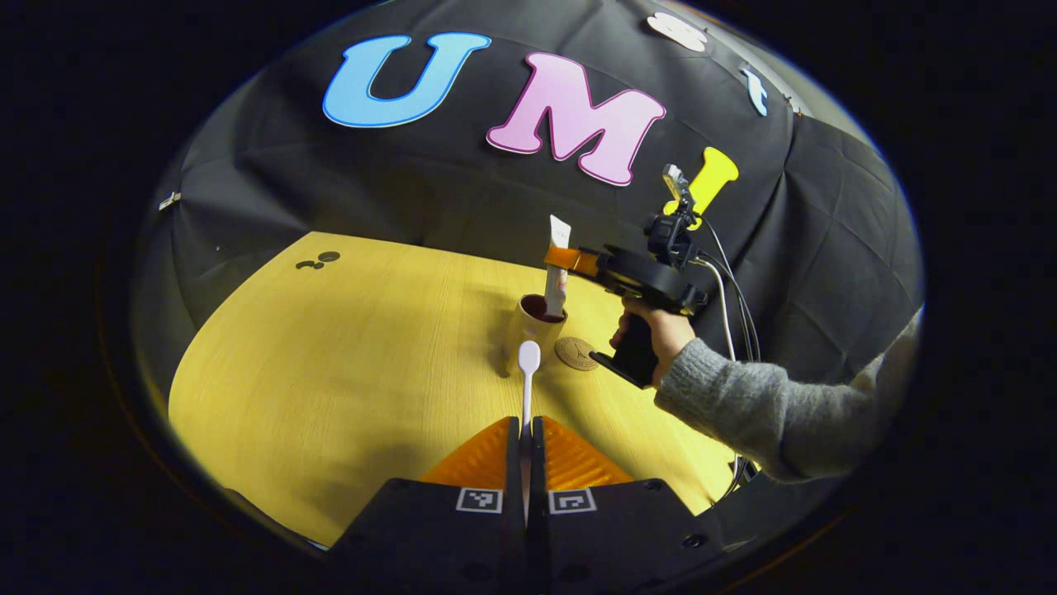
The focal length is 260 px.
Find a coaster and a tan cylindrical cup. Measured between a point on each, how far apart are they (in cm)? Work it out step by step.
Coaster: pixel (571, 348), depth ≈ 46.1 cm
Tan cylindrical cup: pixel (533, 327), depth ≈ 34.2 cm
Gap across the image ≈ 8.8 cm
Depth gap = 46.1 − 34.2 = 11.9 cm
Total distance = √(gap across the image² + depth gap²) = √(8.8² + 11.9²) = 14.8 cm
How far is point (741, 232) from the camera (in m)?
0.689
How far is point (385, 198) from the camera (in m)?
0.474
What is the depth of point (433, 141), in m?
0.404
